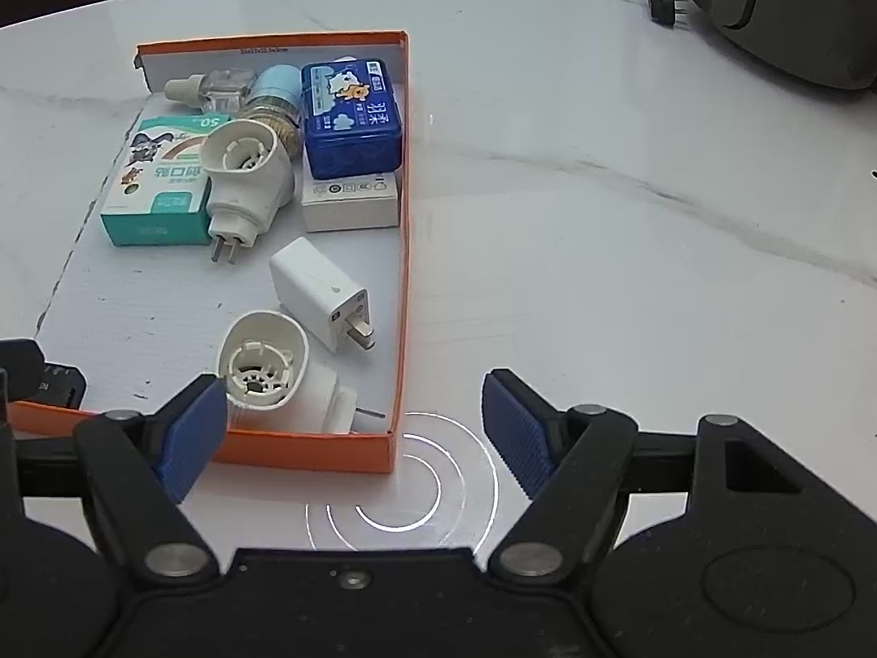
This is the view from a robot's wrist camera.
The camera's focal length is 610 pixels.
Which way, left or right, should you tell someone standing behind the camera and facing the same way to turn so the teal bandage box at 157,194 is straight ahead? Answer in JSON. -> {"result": "left"}
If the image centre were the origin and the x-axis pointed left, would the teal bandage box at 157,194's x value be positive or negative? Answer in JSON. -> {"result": "positive"}
